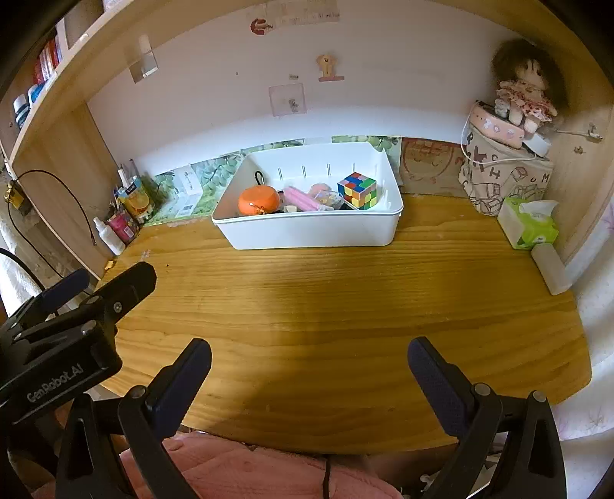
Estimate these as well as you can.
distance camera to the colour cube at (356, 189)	396 millimeters
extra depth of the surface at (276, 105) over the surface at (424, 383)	306 millimeters
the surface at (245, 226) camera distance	362 millimeters
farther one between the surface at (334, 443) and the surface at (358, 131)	the surface at (358, 131)
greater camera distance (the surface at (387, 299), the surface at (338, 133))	the surface at (338, 133)
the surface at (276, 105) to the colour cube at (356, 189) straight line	246 millimeters
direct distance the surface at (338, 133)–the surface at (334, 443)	540 millimeters
